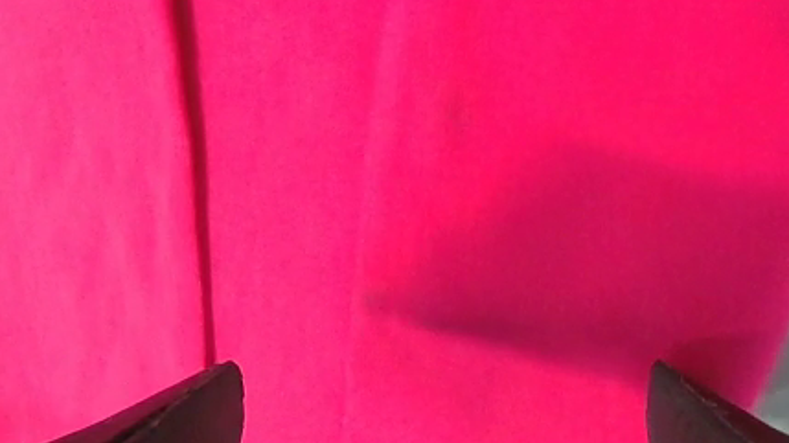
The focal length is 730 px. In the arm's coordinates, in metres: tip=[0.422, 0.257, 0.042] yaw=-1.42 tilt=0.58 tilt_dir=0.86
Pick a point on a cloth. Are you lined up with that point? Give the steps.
Cloth: at (442, 140)
Spot straight below the gripper: (478, 339)
Gap right in the image ≈ -0.007 m
Gap up in the image ≈ 0.046 m
Image right, in the arm's axes = (cos(yaw), sin(yaw)) = (cos(-1.42), sin(-1.42)) = (0.150, -0.989)
Image up, in the arm's axes = (-sin(yaw), cos(yaw)) = (0.989, 0.150)
Move = gap right × image right + gap up × image up = -0.007 × (0.150, -0.989) + 0.046 × (0.989, 0.150) = (0.044, 0.014) m
Goal = tip + move = (0.422, 0.257) + (0.044, 0.014) = (0.466, 0.271) m
Distance to move = √(0.044² + 0.014²) = 0.046 m
Lined up (within 0.02 m)? 0.046 ≥ 0.02, so no
